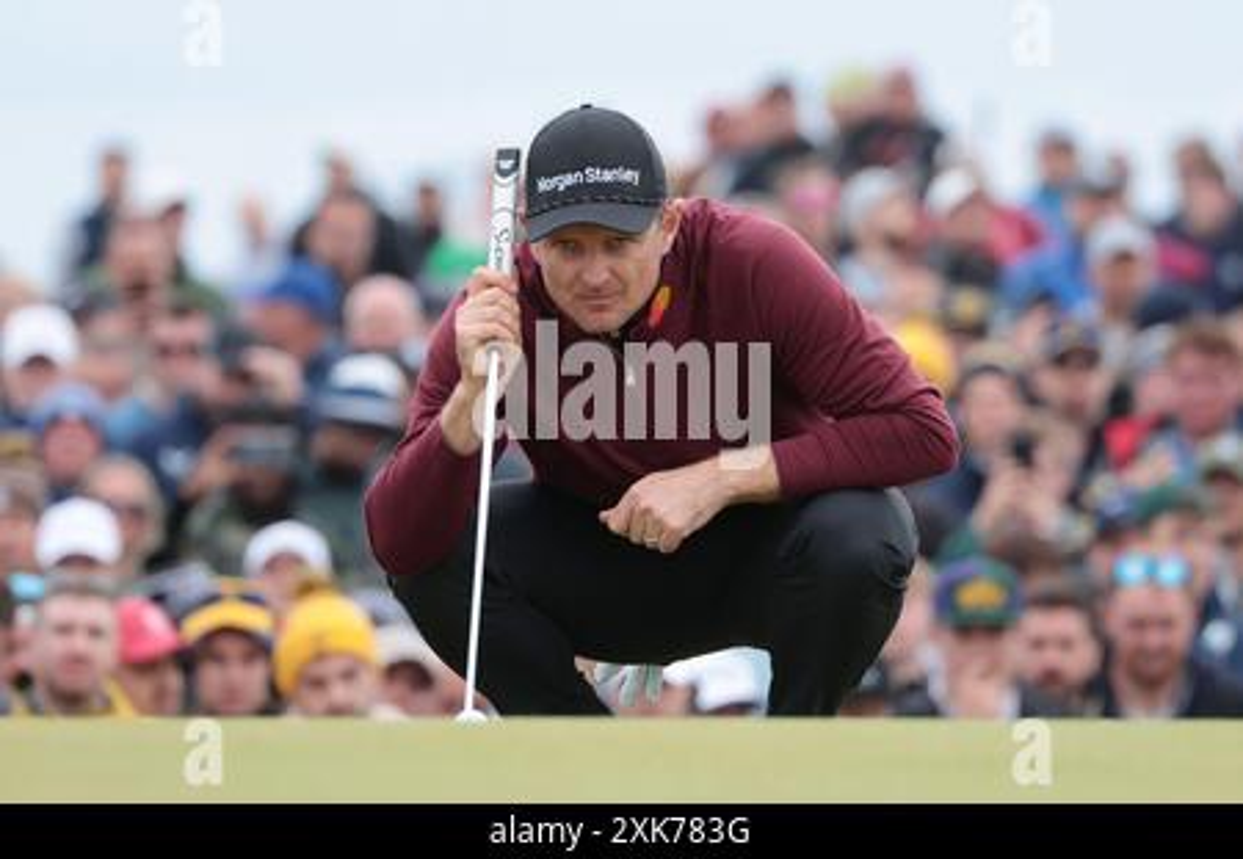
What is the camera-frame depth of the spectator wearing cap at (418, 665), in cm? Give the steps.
Edges: (408, 624), (408, 716)
Real span across the view ~ 30.8 cm
Apparent span = 716 - 624 = 92 px
Focal length ~ 3420 px
Distance from the camera = focal length * real span / apparent span = 3420 * 30.8 / 92 = 1145.0 cm
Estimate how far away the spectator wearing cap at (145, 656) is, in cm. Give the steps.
Edges: (146, 597), (146, 715)
Real span across the view ~ 38.4 cm
Apparent span = 715 - 597 = 118 px
Distance from the camera = focal length * real span / apparent span = 3420 * 38.4 / 118 = 1112.9 cm
